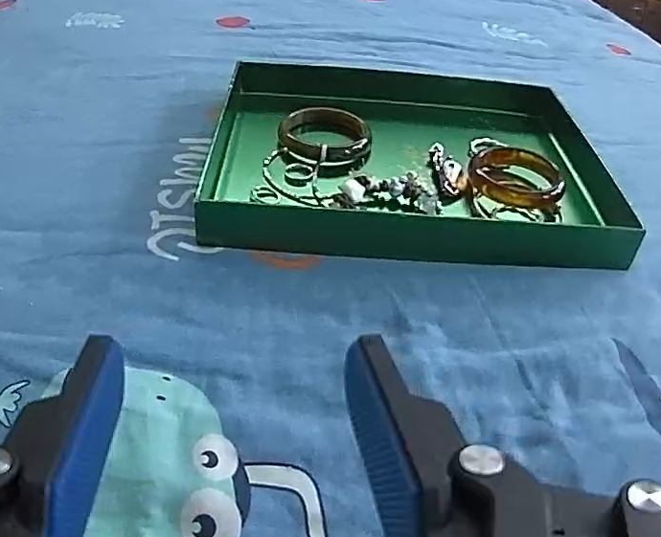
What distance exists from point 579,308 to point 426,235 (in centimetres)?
10.8

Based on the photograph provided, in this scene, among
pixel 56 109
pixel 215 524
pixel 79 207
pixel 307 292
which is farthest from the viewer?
pixel 56 109

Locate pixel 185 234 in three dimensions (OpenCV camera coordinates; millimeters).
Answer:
(-91, -21, 362)

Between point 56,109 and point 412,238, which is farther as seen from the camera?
point 56,109

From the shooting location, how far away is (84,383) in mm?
95

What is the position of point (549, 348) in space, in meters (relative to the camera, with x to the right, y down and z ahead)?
(0.126, 0.048, 0.321)

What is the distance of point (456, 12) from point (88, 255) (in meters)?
0.666

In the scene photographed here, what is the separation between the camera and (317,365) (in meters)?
0.305

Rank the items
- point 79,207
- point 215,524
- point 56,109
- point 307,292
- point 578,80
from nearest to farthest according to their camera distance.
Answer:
1. point 215,524
2. point 307,292
3. point 79,207
4. point 56,109
5. point 578,80

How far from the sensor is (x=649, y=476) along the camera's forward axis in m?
0.263

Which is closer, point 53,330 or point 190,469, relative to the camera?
point 190,469

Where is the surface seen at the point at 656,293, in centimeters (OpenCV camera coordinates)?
(22.6, 2.3, 36.2)

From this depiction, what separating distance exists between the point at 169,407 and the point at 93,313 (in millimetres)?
76

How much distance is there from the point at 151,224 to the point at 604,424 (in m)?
0.299

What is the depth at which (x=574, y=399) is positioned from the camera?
29.6cm

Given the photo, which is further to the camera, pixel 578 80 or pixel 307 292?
pixel 578 80

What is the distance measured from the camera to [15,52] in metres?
0.577

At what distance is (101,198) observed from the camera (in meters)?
0.382

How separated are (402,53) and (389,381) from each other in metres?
0.600

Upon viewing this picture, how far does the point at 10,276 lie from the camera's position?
32.0 cm

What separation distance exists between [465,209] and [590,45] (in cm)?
52.1

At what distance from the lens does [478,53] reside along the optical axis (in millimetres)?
667

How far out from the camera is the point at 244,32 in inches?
25.40
